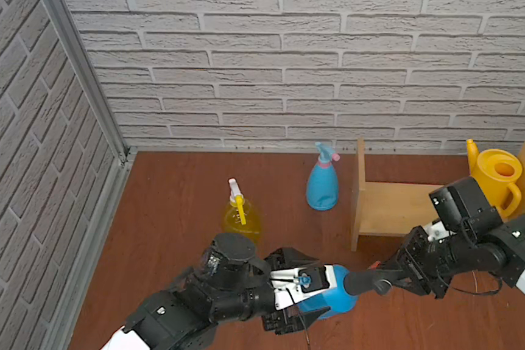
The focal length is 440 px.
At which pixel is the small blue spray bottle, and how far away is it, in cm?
(321, 189), 105.4 cm
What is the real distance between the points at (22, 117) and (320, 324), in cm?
71.1
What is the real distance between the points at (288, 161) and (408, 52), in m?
0.423
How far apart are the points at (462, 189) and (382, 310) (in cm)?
43.8
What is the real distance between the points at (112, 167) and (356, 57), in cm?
74.0
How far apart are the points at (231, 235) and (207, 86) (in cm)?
64.9
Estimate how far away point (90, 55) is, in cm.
103.5
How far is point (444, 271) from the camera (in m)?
0.640
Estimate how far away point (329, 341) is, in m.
0.898
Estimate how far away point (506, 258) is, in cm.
52.5
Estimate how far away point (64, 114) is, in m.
0.990
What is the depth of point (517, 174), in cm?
93.0
